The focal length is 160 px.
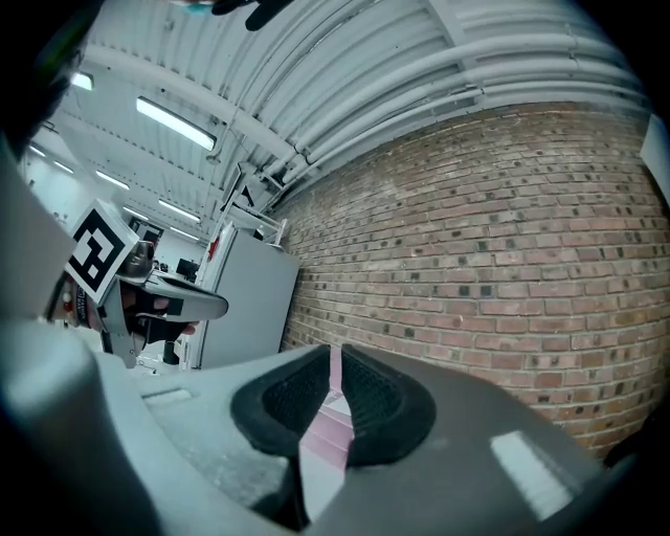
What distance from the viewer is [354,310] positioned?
790 millimetres

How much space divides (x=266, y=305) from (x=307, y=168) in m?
1.367

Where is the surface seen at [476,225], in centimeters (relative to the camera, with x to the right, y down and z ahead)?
(58.3, -17.4, 51.4)

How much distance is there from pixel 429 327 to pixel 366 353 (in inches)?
22.97

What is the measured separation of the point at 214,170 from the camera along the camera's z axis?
2.068m

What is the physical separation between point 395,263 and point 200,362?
114.5 centimetres

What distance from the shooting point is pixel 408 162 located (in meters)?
0.860

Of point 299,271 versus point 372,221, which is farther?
point 299,271

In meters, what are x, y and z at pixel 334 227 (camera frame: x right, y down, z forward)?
(-0.005, -0.293, 1.138)

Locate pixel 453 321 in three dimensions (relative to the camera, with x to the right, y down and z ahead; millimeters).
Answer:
(430, 197, 480)

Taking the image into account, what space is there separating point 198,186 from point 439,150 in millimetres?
4019

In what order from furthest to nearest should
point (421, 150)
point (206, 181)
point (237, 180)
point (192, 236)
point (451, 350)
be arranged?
point (192, 236) → point (206, 181) → point (237, 180) → point (421, 150) → point (451, 350)

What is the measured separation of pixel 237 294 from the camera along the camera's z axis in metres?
0.818

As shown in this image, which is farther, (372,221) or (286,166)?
(286,166)

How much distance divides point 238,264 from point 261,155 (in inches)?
72.81

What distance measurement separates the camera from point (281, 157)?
157.5 centimetres

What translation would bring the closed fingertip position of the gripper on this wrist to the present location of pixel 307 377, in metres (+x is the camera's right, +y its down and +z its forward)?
(-0.009, 0.008, -0.029)

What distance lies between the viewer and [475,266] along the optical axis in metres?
0.483

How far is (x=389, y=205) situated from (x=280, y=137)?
1.610m

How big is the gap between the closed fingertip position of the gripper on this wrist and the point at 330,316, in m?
0.809

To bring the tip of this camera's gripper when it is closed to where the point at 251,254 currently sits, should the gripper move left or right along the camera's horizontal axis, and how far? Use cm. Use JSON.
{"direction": "left", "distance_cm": 49.7}

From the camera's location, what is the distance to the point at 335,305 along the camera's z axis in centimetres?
88.6

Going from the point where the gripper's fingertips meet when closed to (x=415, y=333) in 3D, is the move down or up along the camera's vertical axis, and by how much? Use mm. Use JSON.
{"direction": "down", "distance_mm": 207}

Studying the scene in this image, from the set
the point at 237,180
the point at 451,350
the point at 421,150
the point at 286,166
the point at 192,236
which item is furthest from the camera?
the point at 192,236

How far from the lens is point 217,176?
2.221 meters

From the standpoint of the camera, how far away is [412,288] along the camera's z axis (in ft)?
2.069

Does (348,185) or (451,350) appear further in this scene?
(348,185)
